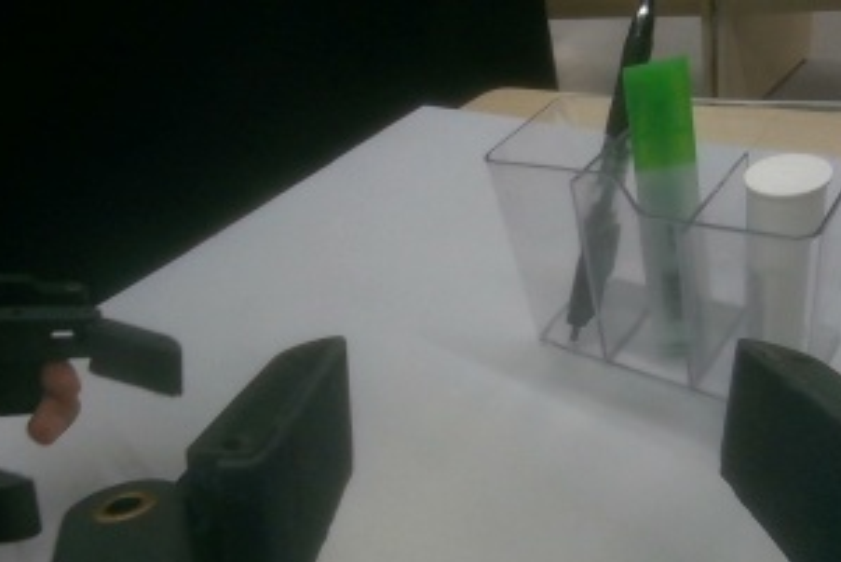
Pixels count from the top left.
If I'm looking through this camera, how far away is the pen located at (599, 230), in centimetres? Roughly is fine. Approximately 23 centimetres
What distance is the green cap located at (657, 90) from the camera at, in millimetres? Approximately 229 millimetres
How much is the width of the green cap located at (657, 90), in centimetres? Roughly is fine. Approximately 2 centimetres
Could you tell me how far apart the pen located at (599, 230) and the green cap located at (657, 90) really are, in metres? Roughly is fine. Approximately 0.06 metres
